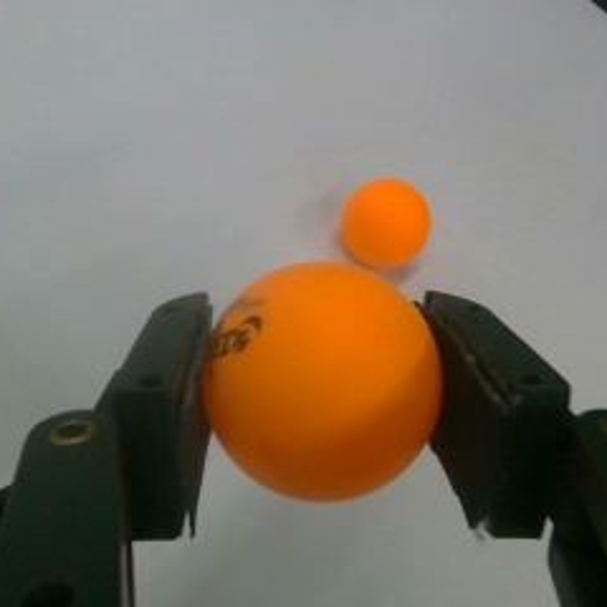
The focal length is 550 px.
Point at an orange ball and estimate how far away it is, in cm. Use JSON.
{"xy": [322, 380], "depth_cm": 6.8}
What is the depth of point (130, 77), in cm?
28.0
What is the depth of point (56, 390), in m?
0.194
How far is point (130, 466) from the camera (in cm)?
7.1
